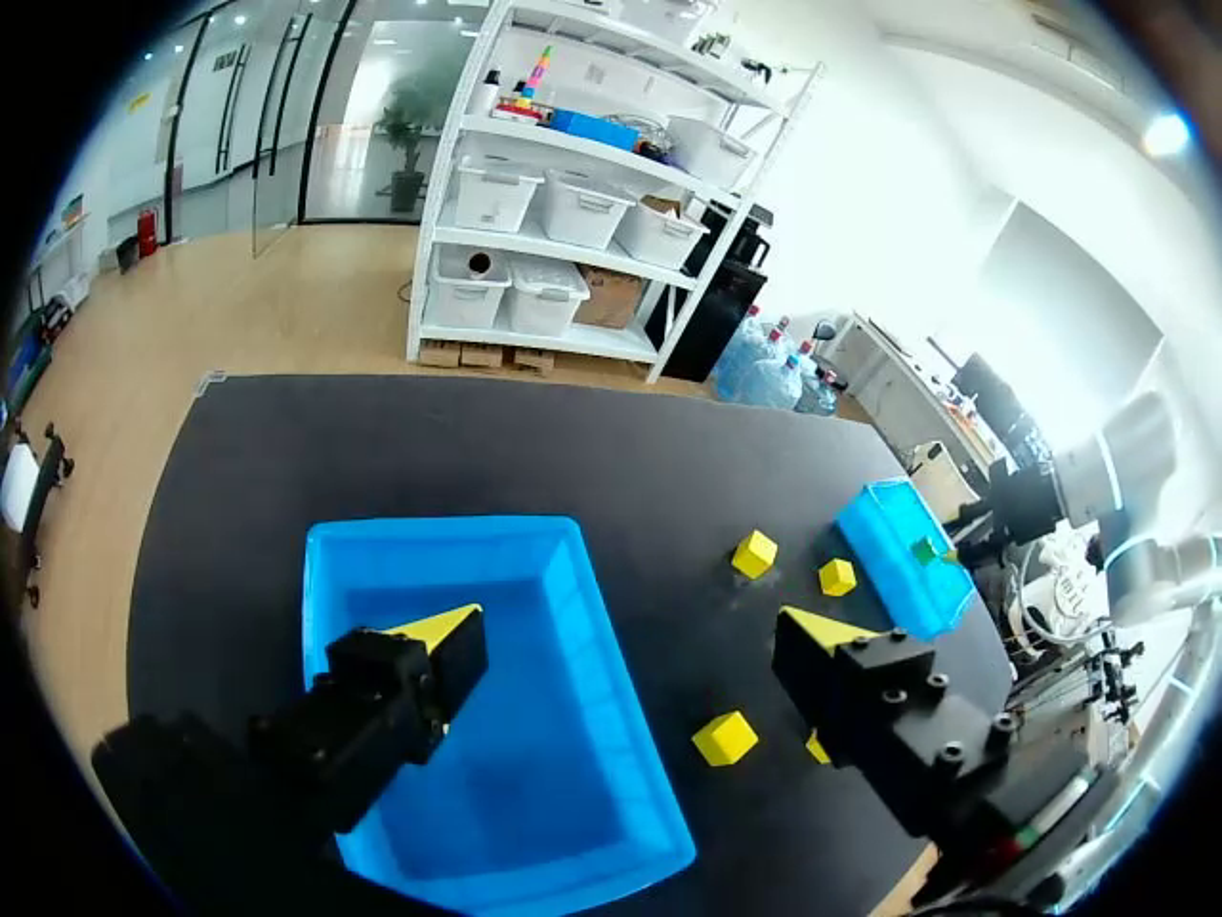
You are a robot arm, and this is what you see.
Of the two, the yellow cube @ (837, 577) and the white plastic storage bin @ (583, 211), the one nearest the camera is the yellow cube.
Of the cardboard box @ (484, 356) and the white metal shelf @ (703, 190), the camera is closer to the white metal shelf.
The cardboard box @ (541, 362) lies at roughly 164 cm from the camera.
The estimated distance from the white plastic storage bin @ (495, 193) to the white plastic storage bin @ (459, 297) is 42 cm.
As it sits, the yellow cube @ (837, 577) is 3 cm tall.
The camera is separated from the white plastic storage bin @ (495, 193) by 106 cm.
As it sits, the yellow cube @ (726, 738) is 3 cm tall.
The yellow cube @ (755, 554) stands 3 cm high.
